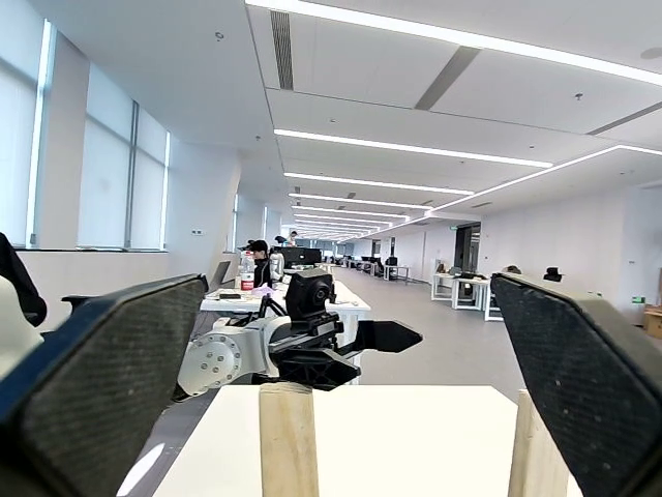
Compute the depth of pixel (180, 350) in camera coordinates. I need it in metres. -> Approximately 0.083 metres.
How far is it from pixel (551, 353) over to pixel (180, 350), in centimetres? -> 8.9 centimetres
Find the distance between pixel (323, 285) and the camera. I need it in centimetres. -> 29.5 centimetres or so.
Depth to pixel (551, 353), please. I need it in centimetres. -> Around 6.8 centimetres.
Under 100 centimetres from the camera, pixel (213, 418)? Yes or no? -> Yes.
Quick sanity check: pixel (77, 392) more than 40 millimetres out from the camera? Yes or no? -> Yes.
